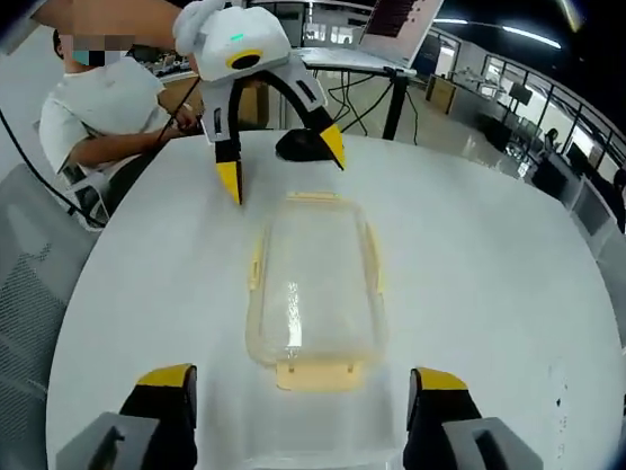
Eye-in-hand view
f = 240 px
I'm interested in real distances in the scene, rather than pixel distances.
Can you estimate how far the spot at pixel (x=472, y=265) is from the spot at pixel (x=289, y=197)?
Answer:
About 23.7 cm
Do you think the spot at pixel (x=323, y=306) or the spot at pixel (x=472, y=265) is closer to the camera?
Answer:
The spot at pixel (x=323, y=306)
Along the viewing direction, how far away is the spot at pixel (x=462, y=96)?
Answer:
About 310.7 cm
Is the spot at pixel (x=425, y=143) in front of the spot at pixel (x=289, y=197), as seen from the camera?
Answer:
Nope
Determine whether the spot at pixel (x=421, y=114) or the spot at pixel (x=479, y=253) is closer to the camera.
Answer:
The spot at pixel (x=479, y=253)
The spot at pixel (x=425, y=143) to the spot at pixel (x=479, y=253), how far?
Answer:
About 263.8 cm
